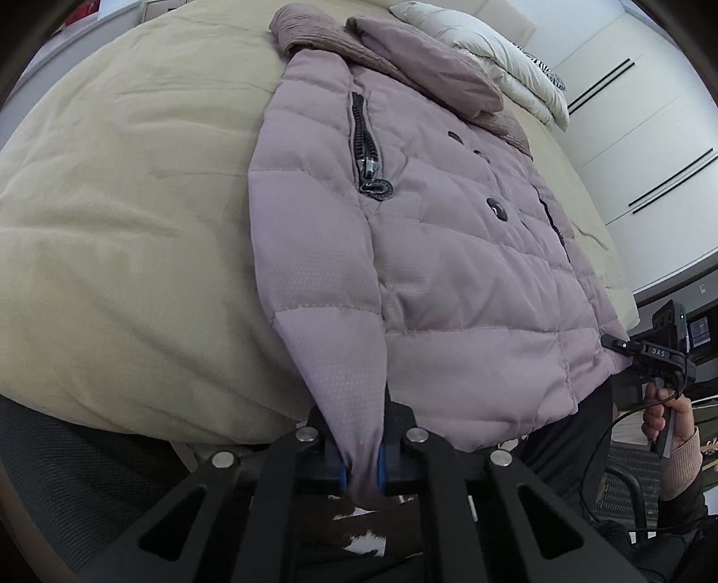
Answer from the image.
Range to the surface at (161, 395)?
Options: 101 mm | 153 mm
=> 101 mm
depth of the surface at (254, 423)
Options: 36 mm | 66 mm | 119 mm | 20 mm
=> 119 mm
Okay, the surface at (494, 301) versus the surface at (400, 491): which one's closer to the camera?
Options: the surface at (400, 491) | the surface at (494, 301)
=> the surface at (400, 491)
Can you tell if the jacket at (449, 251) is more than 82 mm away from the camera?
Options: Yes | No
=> Yes
